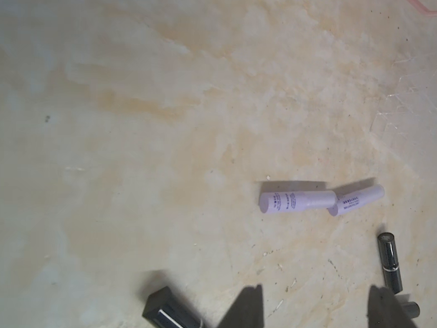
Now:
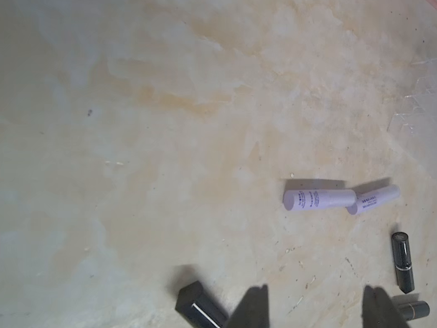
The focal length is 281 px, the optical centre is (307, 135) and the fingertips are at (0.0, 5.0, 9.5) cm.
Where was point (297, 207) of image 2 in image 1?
[272, 210]
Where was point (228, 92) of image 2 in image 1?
[196, 95]
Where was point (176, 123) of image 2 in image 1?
[141, 127]
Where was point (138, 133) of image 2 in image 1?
[100, 138]
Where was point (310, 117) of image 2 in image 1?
[286, 118]
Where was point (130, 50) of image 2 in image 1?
[89, 55]
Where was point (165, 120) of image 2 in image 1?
[129, 124]
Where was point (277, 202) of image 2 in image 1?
[252, 205]
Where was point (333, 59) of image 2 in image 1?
[310, 59]
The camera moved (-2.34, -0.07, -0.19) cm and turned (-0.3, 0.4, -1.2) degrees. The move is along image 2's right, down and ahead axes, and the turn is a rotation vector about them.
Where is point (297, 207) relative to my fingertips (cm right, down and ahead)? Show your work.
Match in image 1: (272, 210)
Lens distortion: small
Without the rotation = (272, 210) rotated by (0.3, -0.4, 1.2) degrees = (269, 208)
Parallax in x = 269 - 297 = -28 px
Pixels from centre = 269 - 307 = -38 px
Depth = (focal length * move right - pixels from centre * move ahead) / parallax = (281 * (-2.34) - (-38) * (-0.19)) / (-28) = (-657.54 - 7.22) / (-28) = -664.76 / (-28) = 23.7 cm
Right of the camera ~ -0.9 cm
Down from the camera ~ 5.7 cm
From the fingertips = (right, down, depth) - fingertips = (-0.9, 5.7, 23.7) - (0.0, 5.0, 9.5) = (-0.9, 0.7, 14.2) cm
Is that point where the fingertips would close? no
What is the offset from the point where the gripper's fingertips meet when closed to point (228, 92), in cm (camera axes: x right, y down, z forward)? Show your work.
Match in image 1: (196, 95)
Lens distortion: small
Without the rotation = (196, 95) rotated by (0.3, -0.4, 1.2) degrees = (195, 91)
Parallax in x = 195 - 228 = -33 px
Pixels from centre = 195 - 307 = -112 px
Depth = (focal length * move right - pixels from centre * move ahead) / parallax = (281 * (-2.34) - (-112) * (-0.19)) / (-33) = (-657.54 - 21.28) / (-33) = -678.82 / (-33) = 20.6 cm
Right of the camera ~ -5.8 cm
Down from the camera ~ -2.9 cm
From the fingertips = (right, down, depth) - fingertips = (-5.8, -2.9, 20.6) - (0.0, 5.0, 9.5) = (-5.8, -7.9, 11.1) cm
Is that point where the fingertips would close? no
